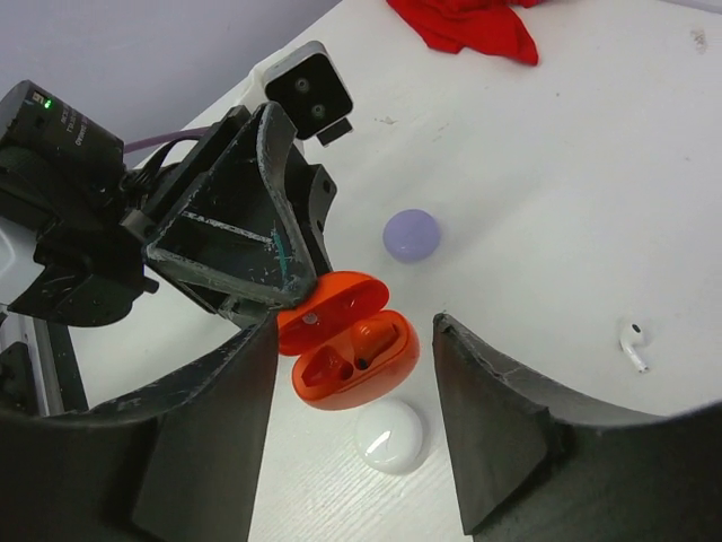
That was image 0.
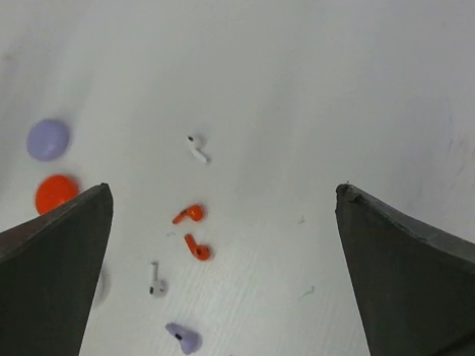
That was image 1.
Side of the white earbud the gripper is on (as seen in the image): right
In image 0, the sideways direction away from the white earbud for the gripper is left.
